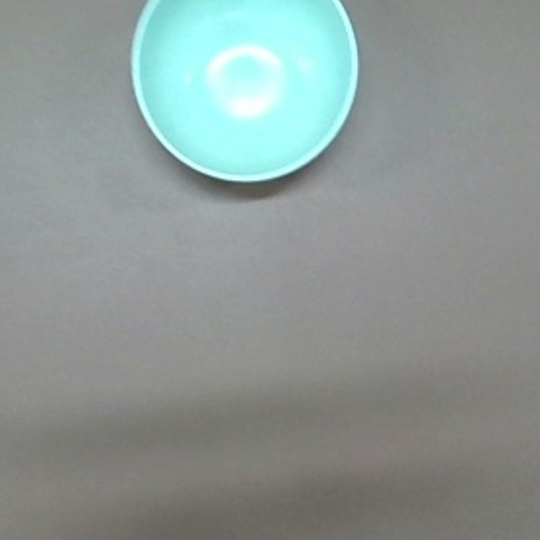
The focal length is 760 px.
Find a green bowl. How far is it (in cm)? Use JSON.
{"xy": [243, 39], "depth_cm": 47.9}
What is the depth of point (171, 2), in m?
0.450
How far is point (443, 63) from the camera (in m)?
0.499
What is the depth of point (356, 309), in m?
0.524
